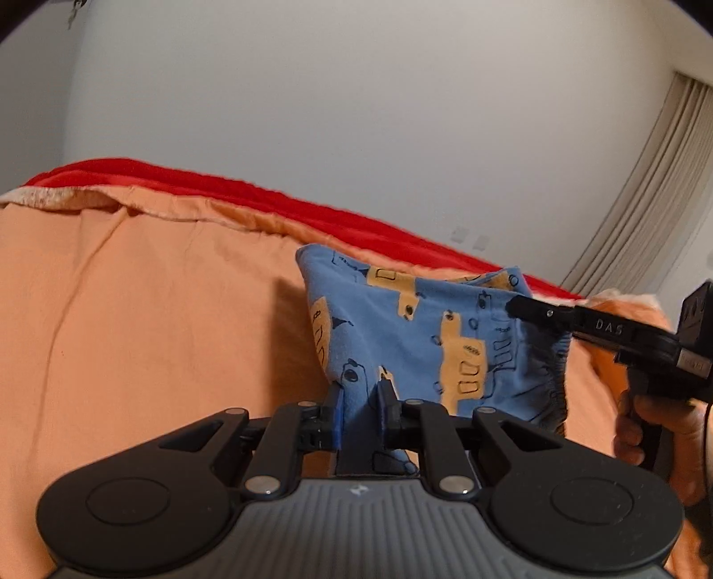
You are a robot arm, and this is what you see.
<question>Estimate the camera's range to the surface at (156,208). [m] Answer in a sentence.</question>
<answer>From the viewpoint of this photo, the surface at (156,208) is 0.330 m away.</answer>
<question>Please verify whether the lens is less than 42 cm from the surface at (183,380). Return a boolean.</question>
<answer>True</answer>
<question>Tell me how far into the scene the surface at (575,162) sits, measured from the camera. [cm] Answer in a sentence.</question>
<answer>The range from the camera to the surface at (575,162) is 147.5 cm.</answer>
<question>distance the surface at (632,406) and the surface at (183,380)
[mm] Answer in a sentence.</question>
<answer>The estimated distance from the surface at (183,380) to the surface at (632,406) is 331 mm.</answer>
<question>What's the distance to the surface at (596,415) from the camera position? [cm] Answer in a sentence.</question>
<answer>The distance from the camera to the surface at (596,415) is 39.4 cm.</answer>
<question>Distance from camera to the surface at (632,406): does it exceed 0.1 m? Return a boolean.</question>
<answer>True</answer>
